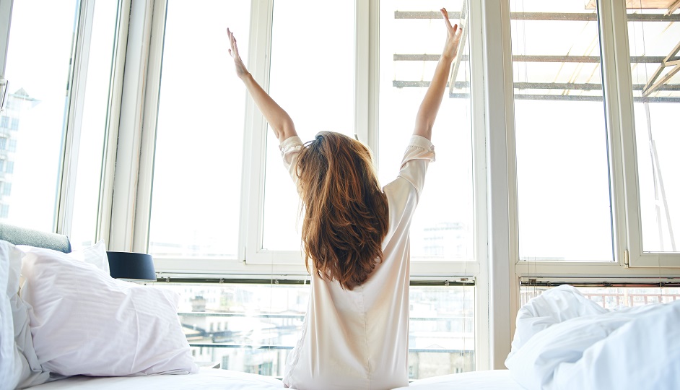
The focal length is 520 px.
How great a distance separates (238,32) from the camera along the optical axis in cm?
302

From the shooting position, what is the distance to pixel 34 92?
213 centimetres

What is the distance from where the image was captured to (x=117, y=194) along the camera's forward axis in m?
2.86

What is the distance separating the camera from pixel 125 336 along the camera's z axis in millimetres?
1576

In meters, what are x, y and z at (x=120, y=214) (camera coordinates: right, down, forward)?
(-1.21, 0.11, 2.84)

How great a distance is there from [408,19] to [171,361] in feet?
7.26

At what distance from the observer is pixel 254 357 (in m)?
2.71

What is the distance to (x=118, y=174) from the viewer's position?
9.43 feet

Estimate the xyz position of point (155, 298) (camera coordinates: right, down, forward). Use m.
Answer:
(-0.63, 0.35, 1.77)

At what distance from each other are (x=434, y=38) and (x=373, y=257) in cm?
190

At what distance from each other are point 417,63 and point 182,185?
1.49 m

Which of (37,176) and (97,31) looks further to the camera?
(97,31)

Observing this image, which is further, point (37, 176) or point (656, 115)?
point (656, 115)

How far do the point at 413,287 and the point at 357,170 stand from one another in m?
1.41

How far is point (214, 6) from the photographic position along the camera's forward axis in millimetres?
3090

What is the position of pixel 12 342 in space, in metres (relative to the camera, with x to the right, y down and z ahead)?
(-0.83, 0.37, 1.31)

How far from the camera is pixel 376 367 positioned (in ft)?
4.61

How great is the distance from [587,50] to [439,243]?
135cm

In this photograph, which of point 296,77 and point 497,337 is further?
point 296,77

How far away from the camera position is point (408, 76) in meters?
2.90

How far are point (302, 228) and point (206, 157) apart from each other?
164 centimetres
